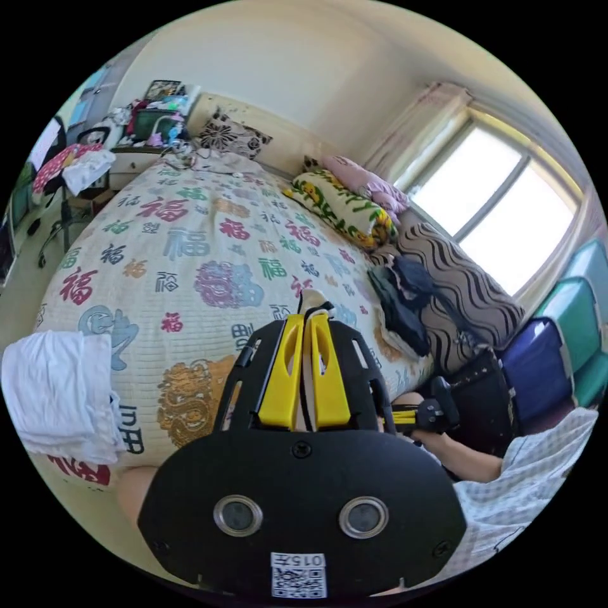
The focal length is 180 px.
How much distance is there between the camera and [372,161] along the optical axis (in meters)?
1.76

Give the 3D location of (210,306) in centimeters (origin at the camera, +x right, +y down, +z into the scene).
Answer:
(-27.8, -0.6, 46.3)

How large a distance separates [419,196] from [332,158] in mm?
1172

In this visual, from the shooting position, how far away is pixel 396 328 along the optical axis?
83.1cm

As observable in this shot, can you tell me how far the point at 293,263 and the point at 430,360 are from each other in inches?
45.14

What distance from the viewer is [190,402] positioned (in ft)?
0.99

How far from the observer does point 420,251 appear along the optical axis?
1.30 meters

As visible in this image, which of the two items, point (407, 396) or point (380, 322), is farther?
point (380, 322)

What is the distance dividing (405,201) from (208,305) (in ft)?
6.61

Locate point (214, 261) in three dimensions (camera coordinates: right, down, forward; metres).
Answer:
(-0.331, -0.165, 0.564)

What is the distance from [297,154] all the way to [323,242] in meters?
1.62

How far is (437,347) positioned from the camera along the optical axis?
1107mm

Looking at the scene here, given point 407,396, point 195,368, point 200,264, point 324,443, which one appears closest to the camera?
point 324,443

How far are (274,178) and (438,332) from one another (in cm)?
220.3

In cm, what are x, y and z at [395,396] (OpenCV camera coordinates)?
(38.9, 39.1, 68.1)

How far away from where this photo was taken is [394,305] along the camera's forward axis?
0.90 meters

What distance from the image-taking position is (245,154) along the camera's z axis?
4.544 feet

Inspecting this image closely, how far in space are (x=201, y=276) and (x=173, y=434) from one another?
44.4cm

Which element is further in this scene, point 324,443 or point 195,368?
point 195,368

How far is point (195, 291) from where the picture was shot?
459 millimetres

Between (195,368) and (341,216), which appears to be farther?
(341,216)

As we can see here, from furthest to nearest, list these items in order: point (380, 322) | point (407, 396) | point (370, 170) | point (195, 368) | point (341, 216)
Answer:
point (370, 170) > point (341, 216) > point (380, 322) > point (407, 396) > point (195, 368)

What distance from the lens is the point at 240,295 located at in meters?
0.55
